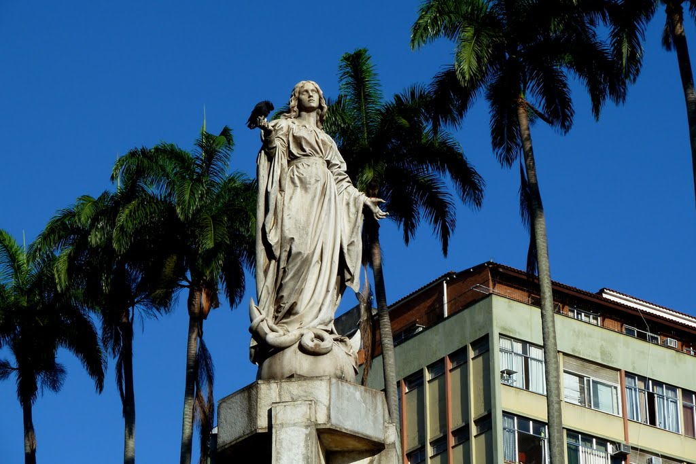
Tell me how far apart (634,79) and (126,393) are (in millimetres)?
17601

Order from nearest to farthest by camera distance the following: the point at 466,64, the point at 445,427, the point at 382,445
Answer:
the point at 382,445 < the point at 466,64 < the point at 445,427

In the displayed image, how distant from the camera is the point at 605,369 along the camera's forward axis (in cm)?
4950

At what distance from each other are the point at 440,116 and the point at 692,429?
17.0 metres

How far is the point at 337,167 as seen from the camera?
43.5ft

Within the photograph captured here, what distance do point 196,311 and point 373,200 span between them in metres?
30.5

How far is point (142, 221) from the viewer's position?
43.2 metres

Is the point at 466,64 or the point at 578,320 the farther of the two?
the point at 578,320

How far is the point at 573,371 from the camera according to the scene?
160 ft

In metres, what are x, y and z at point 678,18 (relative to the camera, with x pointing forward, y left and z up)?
(33.81, -7.34, 4.75)

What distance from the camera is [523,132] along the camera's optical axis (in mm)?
38688

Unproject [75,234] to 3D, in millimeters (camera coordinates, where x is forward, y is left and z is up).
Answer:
(46188, 8256, -82)

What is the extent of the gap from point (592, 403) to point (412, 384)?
5.79 m

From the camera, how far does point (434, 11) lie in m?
39.0

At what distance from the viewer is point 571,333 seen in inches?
1932

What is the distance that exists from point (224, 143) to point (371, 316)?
9.87m

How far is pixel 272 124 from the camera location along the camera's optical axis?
13.0m

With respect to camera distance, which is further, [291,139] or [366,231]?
[366,231]

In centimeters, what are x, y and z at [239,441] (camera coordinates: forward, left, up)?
(1159, 83, -160)

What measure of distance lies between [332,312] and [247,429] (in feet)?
4.52

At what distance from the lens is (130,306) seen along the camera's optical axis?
152 ft

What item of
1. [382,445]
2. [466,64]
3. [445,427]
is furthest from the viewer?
[445,427]

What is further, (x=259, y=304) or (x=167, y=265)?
(x=167, y=265)
